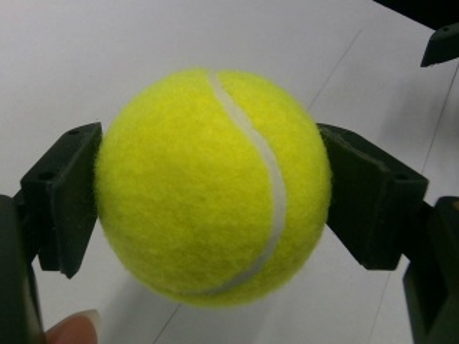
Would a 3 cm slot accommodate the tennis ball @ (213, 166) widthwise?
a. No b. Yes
a

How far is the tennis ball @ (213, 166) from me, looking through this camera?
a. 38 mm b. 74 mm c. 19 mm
b

